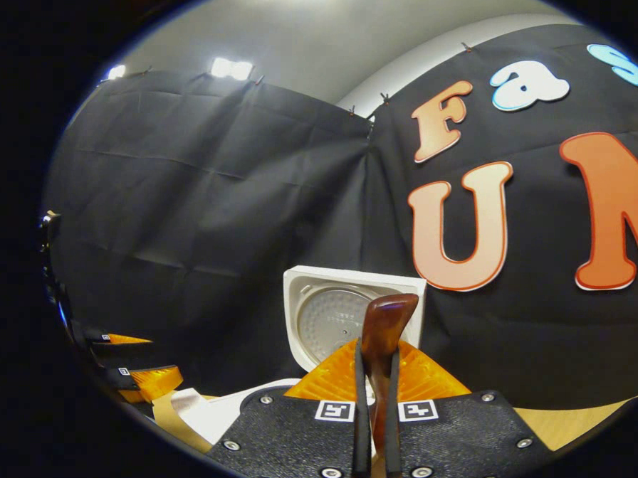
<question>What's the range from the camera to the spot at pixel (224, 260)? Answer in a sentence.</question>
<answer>The camera depth at the spot at pixel (224, 260) is 34.0 in.</answer>
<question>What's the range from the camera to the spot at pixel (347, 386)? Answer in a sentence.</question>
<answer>The camera depth at the spot at pixel (347, 386) is 3.3 in.</answer>
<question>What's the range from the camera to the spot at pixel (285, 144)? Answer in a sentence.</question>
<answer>The camera depth at the spot at pixel (285, 144) is 39.8 in.</answer>
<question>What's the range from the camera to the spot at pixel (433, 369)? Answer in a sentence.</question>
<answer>The camera depth at the spot at pixel (433, 369) is 3.4 in.</answer>
